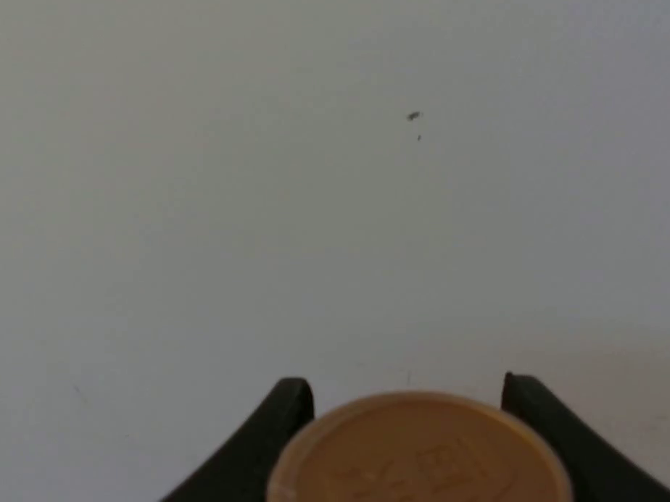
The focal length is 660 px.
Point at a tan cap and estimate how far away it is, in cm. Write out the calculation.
Position in the image: (491, 466)
Endpoints: (286, 447), (549, 447)
Size in pixels = 549 − 286 = 263 px
True size ≈ 3.5 cm
Distance = focal length × true size / size in pixels = 660 × 3.5 / 263 = 8.8 cm
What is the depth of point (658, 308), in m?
0.24
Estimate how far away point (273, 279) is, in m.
0.28
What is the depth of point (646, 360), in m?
0.25
